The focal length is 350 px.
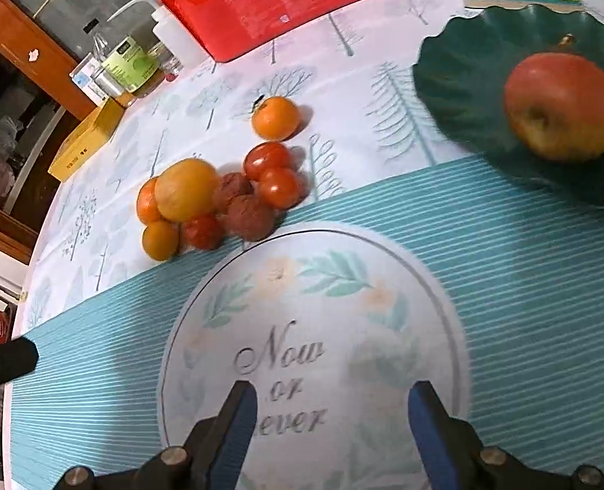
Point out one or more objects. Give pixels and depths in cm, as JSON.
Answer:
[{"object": "scalloped dark green plate", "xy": [450, 59], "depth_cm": 22.7}, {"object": "red apple", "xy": [562, 104], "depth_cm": 12.1}]

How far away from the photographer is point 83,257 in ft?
1.227

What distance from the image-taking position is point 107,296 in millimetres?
305

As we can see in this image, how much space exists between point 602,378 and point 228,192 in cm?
25.0

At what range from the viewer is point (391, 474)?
0.429 ft

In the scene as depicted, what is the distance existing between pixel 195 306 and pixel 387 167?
0.163m

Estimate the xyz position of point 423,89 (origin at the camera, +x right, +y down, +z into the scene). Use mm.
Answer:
(78, -107, 207)

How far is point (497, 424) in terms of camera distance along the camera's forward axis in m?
0.121

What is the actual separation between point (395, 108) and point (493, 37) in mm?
120

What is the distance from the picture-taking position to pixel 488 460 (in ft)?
0.202

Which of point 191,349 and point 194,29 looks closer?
point 191,349

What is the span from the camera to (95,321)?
29.8 centimetres

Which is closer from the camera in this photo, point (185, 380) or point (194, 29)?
point (185, 380)

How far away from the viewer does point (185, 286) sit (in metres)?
0.253

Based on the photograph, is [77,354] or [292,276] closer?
[292,276]

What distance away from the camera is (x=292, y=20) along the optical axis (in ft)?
1.324

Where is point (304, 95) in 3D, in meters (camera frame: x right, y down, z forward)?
(0.000, -0.142, 0.308)

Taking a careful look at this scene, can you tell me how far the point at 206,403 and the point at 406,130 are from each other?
8.91 inches
